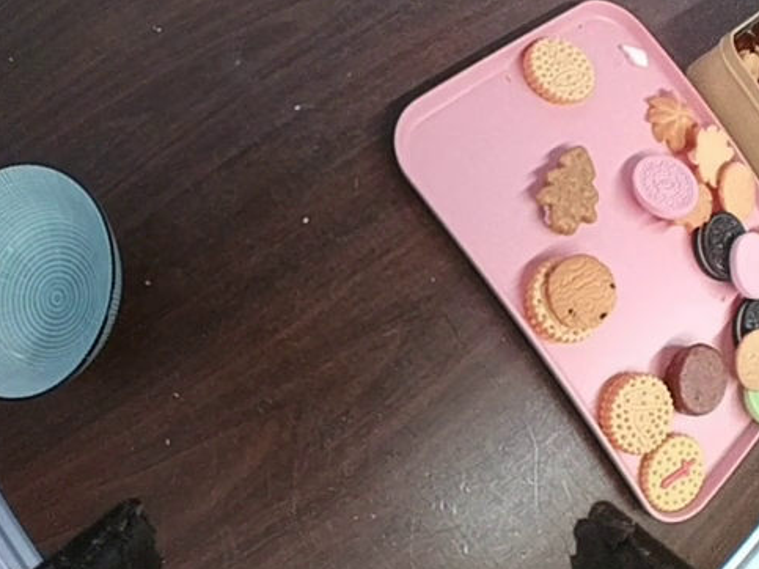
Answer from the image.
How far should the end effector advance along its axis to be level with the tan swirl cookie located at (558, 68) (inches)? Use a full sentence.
Projected onto the approach axis, the distance from the fingertips to the tan swirl cookie located at (558, 68) comes to 10.5 inches.
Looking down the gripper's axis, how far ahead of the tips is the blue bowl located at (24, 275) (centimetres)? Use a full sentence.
The along-axis distance from the fingertips to the blue bowl located at (24, 275) works out to 15.1 centimetres.
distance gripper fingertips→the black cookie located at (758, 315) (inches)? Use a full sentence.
From the fingertips, the distance to the black cookie located at (758, 315) comes to 12.8 inches.
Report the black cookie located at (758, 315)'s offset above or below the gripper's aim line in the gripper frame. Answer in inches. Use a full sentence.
The gripper's vertical error to the black cookie located at (758, 315), expressed in its own frame, is 2.4 inches down.
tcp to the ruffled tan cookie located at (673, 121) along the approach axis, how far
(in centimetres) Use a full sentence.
Only counting the approach direction, the ruffled tan cookie located at (673, 121) is forward of the fingertip plane by 25.9 centimetres.
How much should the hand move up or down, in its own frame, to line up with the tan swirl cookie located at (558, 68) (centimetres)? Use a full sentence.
The up/down offset of the tan swirl cookie located at (558, 68) from the tool axis, in the tool frame, is 7.4 centimetres up.
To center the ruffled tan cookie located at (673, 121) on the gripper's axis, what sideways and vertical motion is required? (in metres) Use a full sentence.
The alignment correction needed for the ruffled tan cookie located at (673, 121) in the tool frame is 0.207 metres to the right and 0.048 metres up.
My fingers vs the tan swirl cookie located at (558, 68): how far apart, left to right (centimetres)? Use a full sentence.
The arm's lateral step to align the jaws with the tan swirl cookie located at (558, 68) is 12.1 centimetres to the right.
